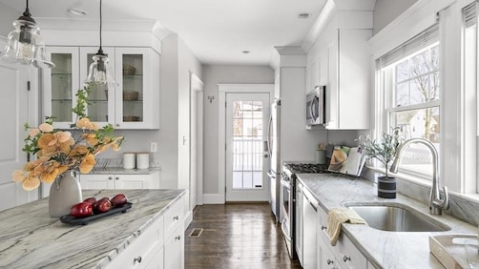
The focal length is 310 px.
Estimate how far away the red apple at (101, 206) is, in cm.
153.7
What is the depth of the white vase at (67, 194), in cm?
152.8
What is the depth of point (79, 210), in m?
1.436
